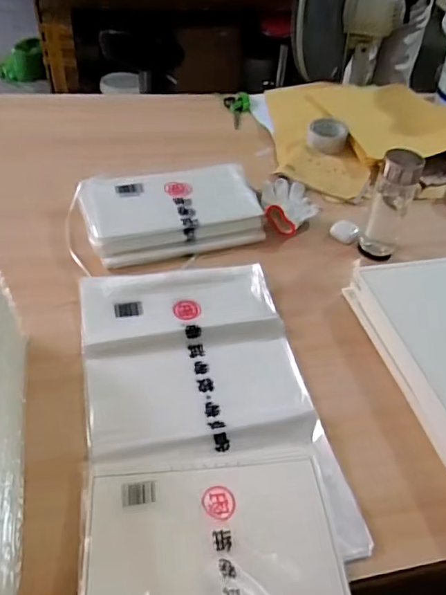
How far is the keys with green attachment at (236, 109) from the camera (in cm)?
129.7
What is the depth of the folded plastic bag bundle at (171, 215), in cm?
92.0
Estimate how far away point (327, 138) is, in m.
1.134
